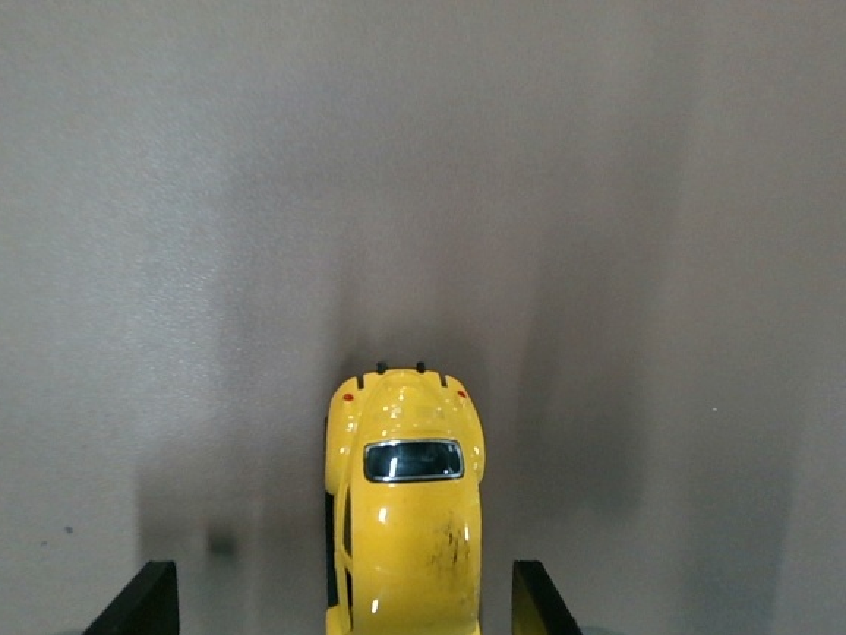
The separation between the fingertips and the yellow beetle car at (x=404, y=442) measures 47 mm.
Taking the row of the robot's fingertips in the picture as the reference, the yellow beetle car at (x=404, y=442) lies above it.
